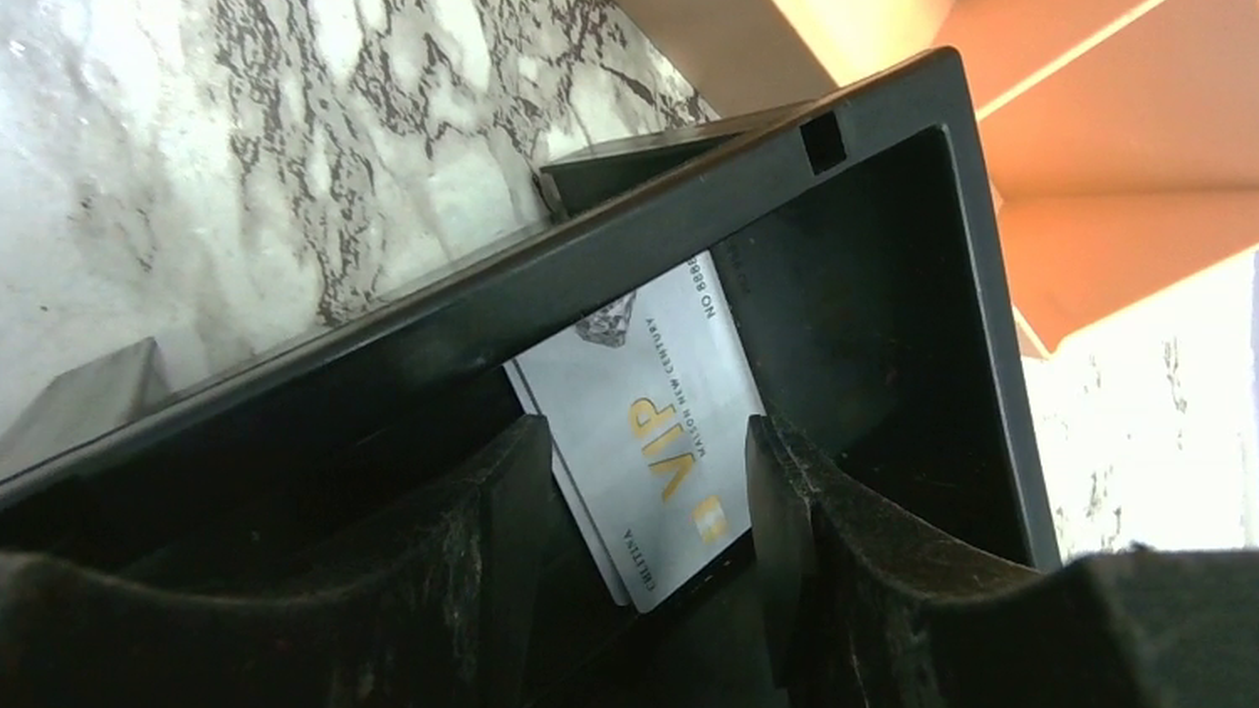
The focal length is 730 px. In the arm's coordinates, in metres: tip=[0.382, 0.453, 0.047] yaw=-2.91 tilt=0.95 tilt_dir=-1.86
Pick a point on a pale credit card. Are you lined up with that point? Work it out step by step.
Pale credit card: pixel (635, 380)
Spot straight below the gripper: (600, 412)
Gap right in the picture ≈ 0.009 m
Gap up in the picture ≈ 0.006 m
Picture right, in the arm's axes = (cos(yaw), sin(yaw)) = (cos(-2.91), sin(-2.91)) = (-0.973, -0.230)
Picture up, in the arm's axes = (-sin(yaw), cos(yaw)) = (0.230, -0.973)
Move = gap right · picture right + gap up · picture up = 0.009 · (-0.973, -0.230) + 0.006 · (0.230, -0.973) = (-0.007, -0.008) m
New position = tip + move = (0.382, 0.453) + (-0.007, -0.008) = (0.375, 0.445) m
Length of the move = √((-0.007)² + (-0.008)²) = 0.011 m
Lined up (within 0.02 m)? 0.011 < 0.02, so yes
